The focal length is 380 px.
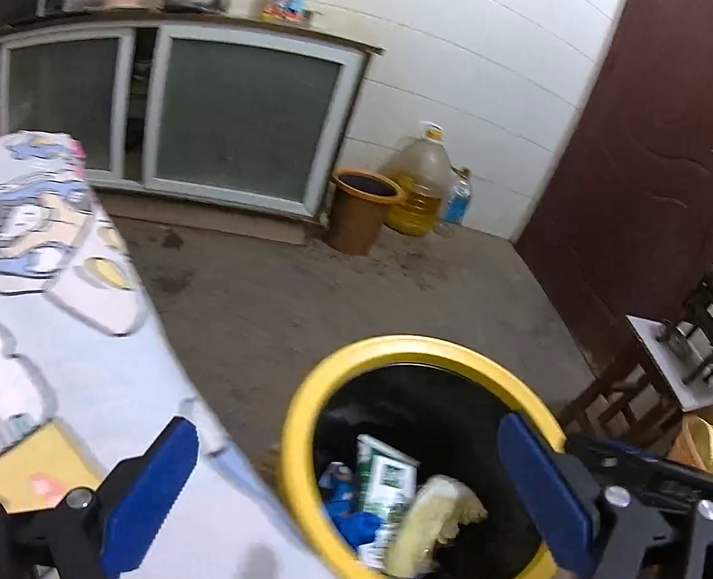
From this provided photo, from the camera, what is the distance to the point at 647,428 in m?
0.70

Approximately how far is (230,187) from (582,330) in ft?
5.00

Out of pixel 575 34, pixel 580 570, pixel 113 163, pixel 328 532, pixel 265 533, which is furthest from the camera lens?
pixel 575 34

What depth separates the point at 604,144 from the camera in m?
1.41

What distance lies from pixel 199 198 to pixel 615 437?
1683 mm

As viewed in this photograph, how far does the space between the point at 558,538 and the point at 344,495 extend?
1.136ft

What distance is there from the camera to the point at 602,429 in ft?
3.49

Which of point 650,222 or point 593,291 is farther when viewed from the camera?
point 593,291

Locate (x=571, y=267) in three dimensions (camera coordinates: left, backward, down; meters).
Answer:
(-1.014, -1.576, -0.117)

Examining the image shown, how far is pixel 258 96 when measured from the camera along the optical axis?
3.290 ft

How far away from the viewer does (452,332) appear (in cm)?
123.8

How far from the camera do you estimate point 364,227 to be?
4.443 ft

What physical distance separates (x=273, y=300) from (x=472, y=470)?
83.0 centimetres

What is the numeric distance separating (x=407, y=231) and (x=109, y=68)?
1394 mm

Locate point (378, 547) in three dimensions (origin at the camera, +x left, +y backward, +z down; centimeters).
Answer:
(-2.4, -32.0, 26.3)

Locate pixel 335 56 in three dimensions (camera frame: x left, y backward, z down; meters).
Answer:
(0.056, -0.938, -0.674)

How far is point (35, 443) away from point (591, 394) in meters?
1.16

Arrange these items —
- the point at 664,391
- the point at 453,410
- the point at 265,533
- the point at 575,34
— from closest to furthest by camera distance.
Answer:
1. the point at 265,533
2. the point at 453,410
3. the point at 664,391
4. the point at 575,34

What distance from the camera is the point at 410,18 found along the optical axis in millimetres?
1313

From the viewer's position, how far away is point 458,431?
39.3cm

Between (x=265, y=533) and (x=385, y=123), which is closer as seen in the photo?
(x=265, y=533)

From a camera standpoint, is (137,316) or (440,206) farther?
(440,206)

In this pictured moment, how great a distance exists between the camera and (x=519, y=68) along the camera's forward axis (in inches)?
57.58
